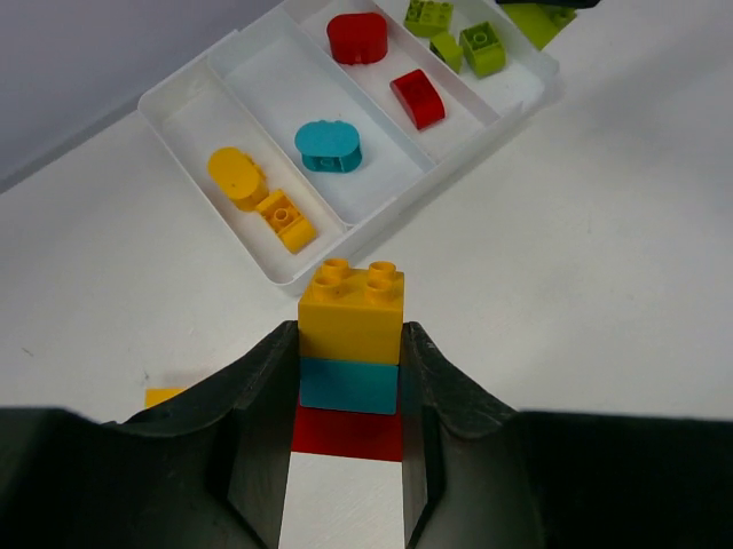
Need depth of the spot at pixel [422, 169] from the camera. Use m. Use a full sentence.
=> From where the picture was taken, the spot at pixel [422, 169] is about 0.442 m away.
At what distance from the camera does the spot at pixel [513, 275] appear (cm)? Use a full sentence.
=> Seen from the camera, the spot at pixel [513, 275] lies at a depth of 40.7 cm.
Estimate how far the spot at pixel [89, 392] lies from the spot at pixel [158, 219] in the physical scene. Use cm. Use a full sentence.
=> The spot at pixel [158, 219] and the spot at pixel [89, 392] sit about 18.3 cm from each other.
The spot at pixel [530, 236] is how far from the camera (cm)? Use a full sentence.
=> The camera is separated from the spot at pixel [530, 236] by 41.5 cm.
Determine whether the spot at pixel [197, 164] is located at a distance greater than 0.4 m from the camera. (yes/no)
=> Yes
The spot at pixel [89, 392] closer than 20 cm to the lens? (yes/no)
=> No
